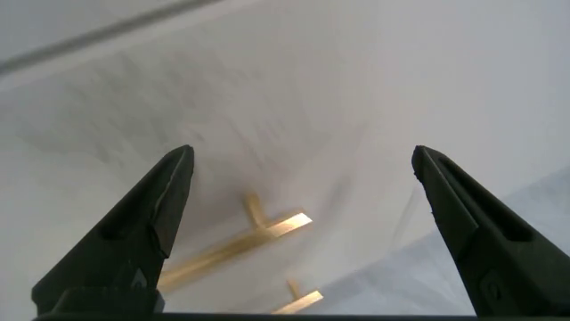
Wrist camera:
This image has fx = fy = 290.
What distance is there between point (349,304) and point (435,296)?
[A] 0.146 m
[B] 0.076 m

A

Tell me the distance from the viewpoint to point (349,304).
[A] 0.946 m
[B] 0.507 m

B

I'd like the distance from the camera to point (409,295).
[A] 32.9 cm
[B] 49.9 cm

B

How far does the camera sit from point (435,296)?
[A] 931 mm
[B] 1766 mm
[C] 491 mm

C

